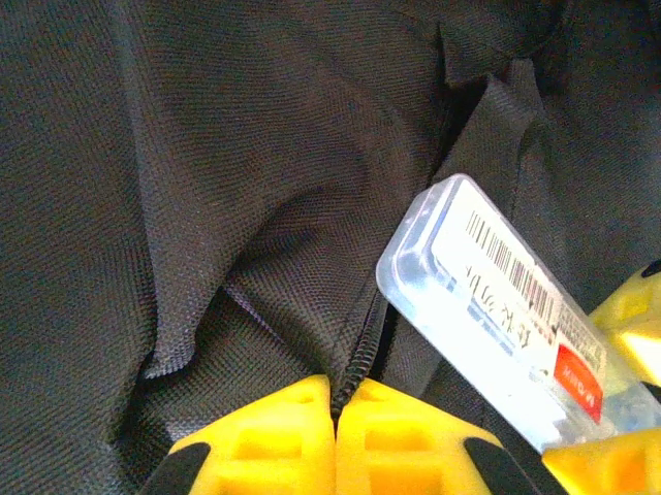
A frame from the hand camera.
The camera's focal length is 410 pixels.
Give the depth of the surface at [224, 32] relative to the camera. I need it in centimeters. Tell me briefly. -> I'd say 10.3 cm.
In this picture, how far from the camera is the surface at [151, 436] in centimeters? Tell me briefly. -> About 8.5 cm.
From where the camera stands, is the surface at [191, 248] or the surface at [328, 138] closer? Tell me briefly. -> The surface at [191, 248], I think.
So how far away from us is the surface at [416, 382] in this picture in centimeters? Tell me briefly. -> 11.0 cm, roughly.
